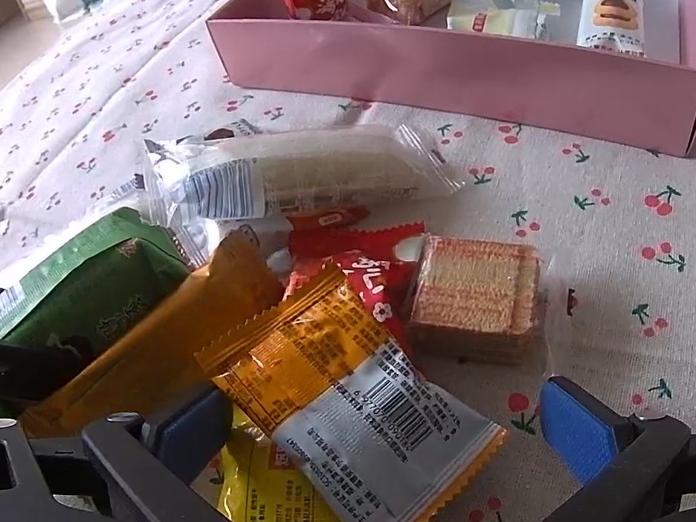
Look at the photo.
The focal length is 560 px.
How wide is the cracker packet at (384, 442), so I know how far to open the claw?
[A] 17 centimetres
[B] 6 centimetres
[C] 4 centimetres
[D] 10 centimetres
[C]
Which is the far one, the cracker packet at (384, 442) or the orange foil packet at (148, 369)?
[A] the cracker packet
[B] the orange foil packet
[B]
How long would a straight line from the orange foil packet at (148, 369) to the cracker packet at (384, 442) be?
[A] 4 centimetres
[B] 17 centimetres
[C] 8 centimetres
[C]
